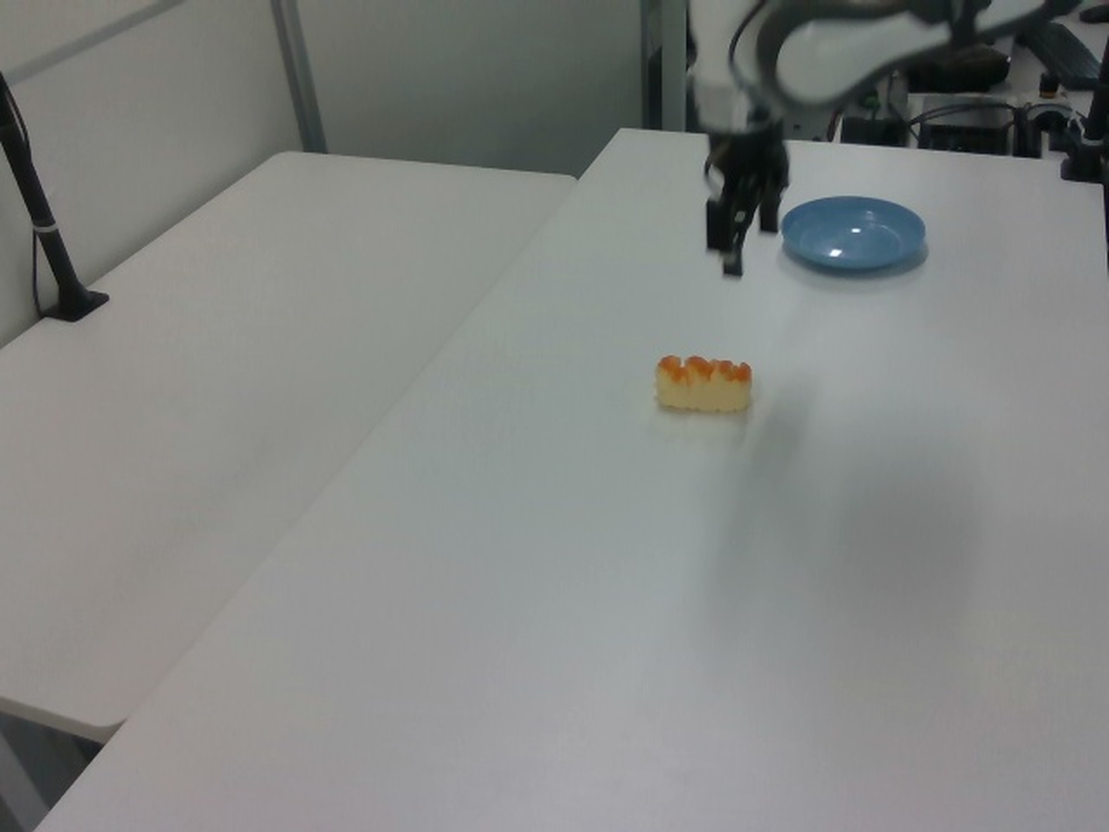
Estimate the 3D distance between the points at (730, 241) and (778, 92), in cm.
19.6
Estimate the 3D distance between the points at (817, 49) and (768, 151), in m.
0.19
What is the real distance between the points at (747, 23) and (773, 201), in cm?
24.8
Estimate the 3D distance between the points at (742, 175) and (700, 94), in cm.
9.1
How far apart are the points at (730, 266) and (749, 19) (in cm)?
25.7
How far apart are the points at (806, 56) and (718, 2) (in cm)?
12.6
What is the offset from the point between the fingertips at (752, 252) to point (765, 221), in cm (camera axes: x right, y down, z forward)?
1.7, -3.7, 1.8
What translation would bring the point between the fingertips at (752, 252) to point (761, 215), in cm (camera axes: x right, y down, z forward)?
1.3, -4.3, 1.6
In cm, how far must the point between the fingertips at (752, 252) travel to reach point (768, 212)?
4.9
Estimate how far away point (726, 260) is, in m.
1.11
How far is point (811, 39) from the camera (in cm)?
84.8
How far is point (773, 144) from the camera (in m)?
1.04
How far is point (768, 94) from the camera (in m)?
0.99
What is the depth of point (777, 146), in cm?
104.6
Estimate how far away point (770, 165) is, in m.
1.05
